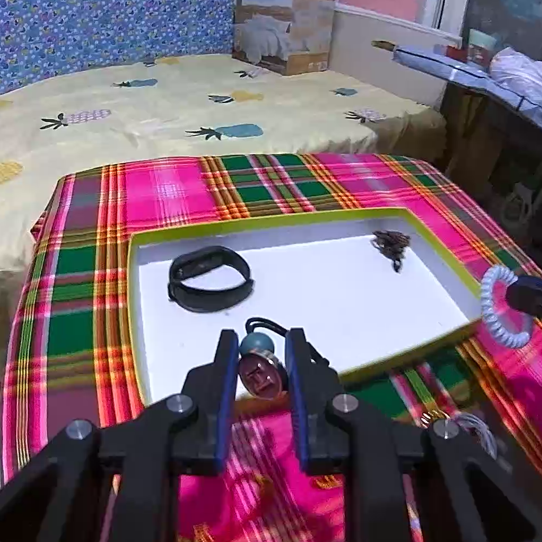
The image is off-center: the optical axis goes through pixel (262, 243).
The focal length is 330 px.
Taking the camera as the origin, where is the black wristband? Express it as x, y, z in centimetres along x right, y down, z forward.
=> -5.2, 0.8, 25.9
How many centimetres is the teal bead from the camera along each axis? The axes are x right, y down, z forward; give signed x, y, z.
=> -0.1, 3.0, 11.5
